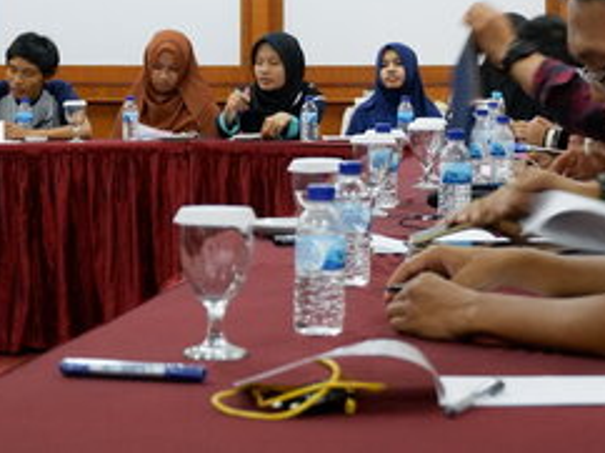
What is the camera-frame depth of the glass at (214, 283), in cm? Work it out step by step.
Opposite edges: (214, 204), (214, 361)
Physical size across the line of sight ≈ 17.0 cm
Size in the image = 361 − 204 = 157 px
Focal length ≈ 1870 px
Depth = focal length × physical size ÷ size in the image = 1870 × 17.0 ÷ 157 = 202.5 cm
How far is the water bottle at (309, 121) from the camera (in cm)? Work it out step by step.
Opposite edges: (309, 96), (309, 141)
Physical size across the line of sight ≈ 17.0 cm
Size in the image = 141 − 96 = 45 px
Depth = focal length × physical size ÷ size in the image = 1870 × 17.0 ÷ 45 = 706.4 cm
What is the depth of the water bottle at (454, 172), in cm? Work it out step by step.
Opposite edges: (458, 128), (450, 216)
Physical size across the line of sight ≈ 17.5 cm
Size in the image = √((458 − 450)² + (216 − 128)²) = 88 px
Depth = focal length × physical size ÷ size in the image = 1870 × 17.5 ÷ 88 = 371.9 cm
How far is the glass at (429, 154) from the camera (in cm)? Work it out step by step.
Opposite edges: (426, 117), (426, 190)
Physical size across the line of sight ≈ 18.0 cm
Size in the image = 190 − 117 = 73 px
Depth = focal length × physical size ÷ size in the image = 1870 × 18.0 ÷ 73 = 461.1 cm
